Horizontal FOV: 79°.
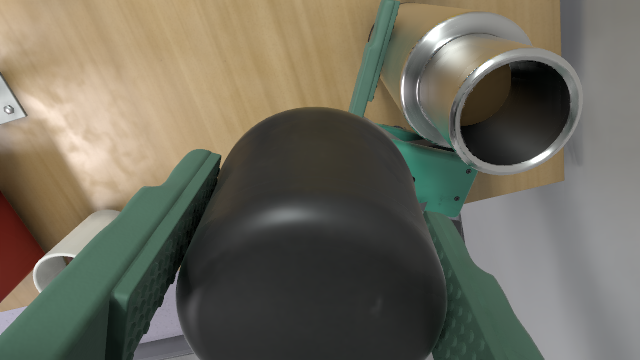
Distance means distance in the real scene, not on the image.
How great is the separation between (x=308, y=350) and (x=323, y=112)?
0.073 metres

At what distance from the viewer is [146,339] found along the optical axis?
63.74 inches

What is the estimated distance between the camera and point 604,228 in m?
0.434

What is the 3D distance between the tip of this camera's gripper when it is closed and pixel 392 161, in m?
0.037

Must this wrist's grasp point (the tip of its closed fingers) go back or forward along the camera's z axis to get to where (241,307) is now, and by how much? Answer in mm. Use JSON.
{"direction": "back", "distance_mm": 55}

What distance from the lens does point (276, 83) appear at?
0.411 metres

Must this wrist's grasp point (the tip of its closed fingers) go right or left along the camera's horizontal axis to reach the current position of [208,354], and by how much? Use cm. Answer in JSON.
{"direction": "left", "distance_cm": 2.7}

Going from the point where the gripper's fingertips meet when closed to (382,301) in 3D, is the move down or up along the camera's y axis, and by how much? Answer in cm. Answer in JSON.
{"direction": "down", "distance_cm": 2.0}

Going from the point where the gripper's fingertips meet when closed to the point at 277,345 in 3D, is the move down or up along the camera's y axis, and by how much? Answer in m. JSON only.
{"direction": "down", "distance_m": 0.033}

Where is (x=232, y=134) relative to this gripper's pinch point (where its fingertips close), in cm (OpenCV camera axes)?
(-9.7, -5.9, 29.0)

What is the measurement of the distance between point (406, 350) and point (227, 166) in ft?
0.248

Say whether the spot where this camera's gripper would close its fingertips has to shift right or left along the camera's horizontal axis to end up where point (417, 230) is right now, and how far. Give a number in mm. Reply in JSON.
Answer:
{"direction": "right", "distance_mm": 23}

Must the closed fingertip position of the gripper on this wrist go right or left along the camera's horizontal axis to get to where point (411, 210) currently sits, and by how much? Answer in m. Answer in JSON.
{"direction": "right", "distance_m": 0.024}

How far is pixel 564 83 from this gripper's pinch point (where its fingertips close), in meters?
0.111

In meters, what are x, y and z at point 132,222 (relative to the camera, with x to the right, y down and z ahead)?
(-0.042, 0.009, 0.087)

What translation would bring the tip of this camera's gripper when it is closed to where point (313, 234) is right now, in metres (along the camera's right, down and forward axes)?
(-0.001, 0.003, -0.063)

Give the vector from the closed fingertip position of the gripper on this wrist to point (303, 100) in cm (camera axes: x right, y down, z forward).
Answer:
(-1.7, -9.3, 27.2)

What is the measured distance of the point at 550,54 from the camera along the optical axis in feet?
0.498

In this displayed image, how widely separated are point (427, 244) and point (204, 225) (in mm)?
52

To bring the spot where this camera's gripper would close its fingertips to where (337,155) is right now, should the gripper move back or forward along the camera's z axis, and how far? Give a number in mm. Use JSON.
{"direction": "back", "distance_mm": 43}
